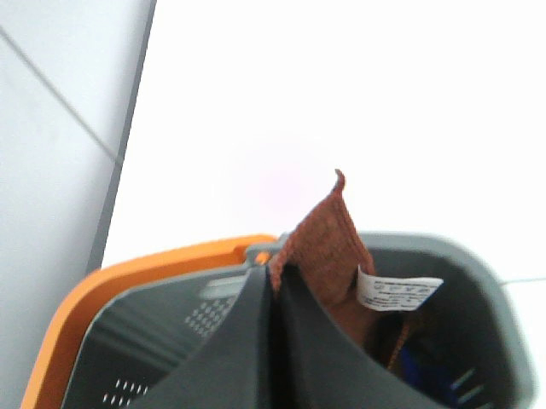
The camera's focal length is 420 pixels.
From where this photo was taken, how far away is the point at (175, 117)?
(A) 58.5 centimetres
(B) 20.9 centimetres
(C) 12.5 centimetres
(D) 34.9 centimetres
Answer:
(A)
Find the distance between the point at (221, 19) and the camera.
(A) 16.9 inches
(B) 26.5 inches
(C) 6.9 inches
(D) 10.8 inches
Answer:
(B)
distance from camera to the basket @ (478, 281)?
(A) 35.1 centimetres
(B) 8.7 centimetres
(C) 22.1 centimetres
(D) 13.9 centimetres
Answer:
(C)
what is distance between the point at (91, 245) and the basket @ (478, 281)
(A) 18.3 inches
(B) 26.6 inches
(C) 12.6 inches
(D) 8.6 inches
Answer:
(A)
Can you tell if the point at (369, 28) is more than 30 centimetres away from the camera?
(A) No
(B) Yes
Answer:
(B)
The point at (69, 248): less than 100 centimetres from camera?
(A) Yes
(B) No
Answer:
(A)
